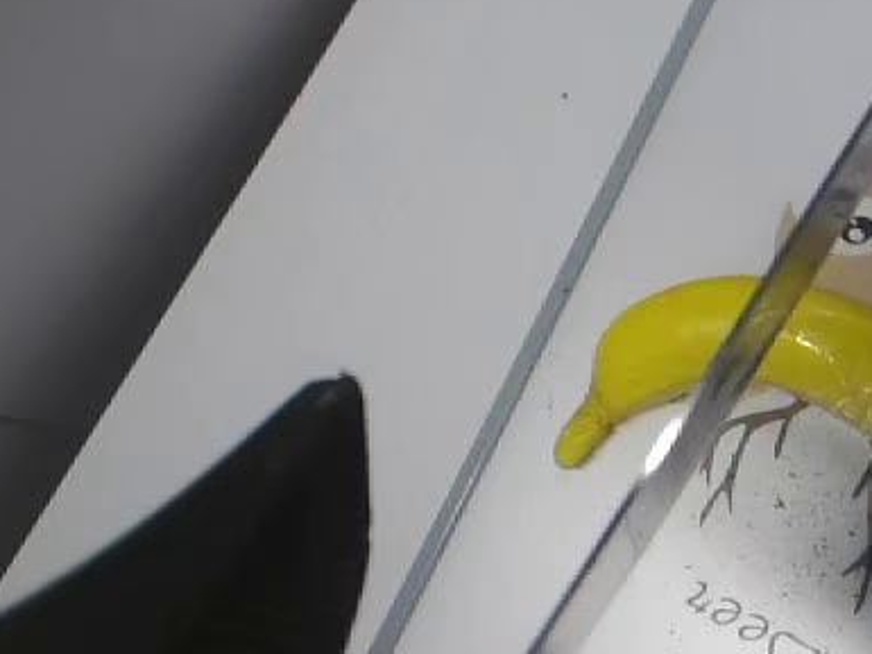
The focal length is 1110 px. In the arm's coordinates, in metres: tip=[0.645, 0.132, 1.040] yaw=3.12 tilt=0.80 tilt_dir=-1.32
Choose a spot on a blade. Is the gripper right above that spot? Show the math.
Blade: pixel (594, 603)
Where the gripper would land: (826, 588)
Offset right in the image: about -0.074 m
Offset up in the image: about -0.004 m
Image right, in the arm's axes = (cos(yaw), sin(yaw)) = (cos(3.12), sin(3.12)) = (-1.000, 0.022)
Image up, in the arm's axes = (-sin(yaw), cos(yaw)) = (-0.022, -1.000)
Move = offset right * image right + offset up * image up = -0.074 * (-1.000, 0.022) + (-0.004) * (-0.022, -1.000) = (0.074, 0.002) m
New position = tip + move = (0.645, 0.132) + (0.074, 0.002) = (0.719, 0.134) m
Distance to move = sqrt(0.074^2 + 0.002^2) = 0.074 m
Lined up (within 0.02 m)? 0.074 >= 0.02, so no
